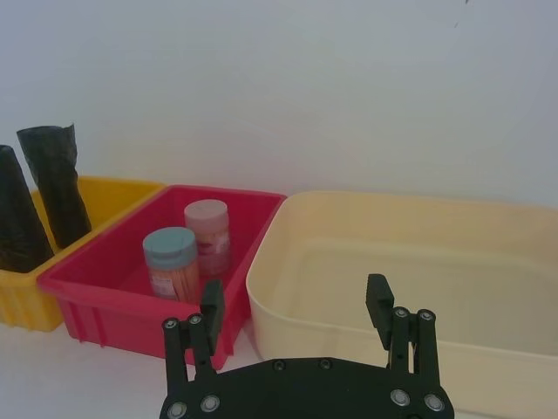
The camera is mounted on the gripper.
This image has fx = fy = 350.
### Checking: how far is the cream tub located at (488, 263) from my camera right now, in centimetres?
43.8 centimetres.

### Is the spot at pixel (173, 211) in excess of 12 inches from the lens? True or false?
True.

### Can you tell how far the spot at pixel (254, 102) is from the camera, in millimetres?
507 millimetres.

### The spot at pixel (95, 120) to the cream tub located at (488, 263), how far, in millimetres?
628 millimetres.

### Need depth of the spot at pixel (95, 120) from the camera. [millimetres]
569 millimetres.

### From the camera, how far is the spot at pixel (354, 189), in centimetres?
53.0 centimetres.

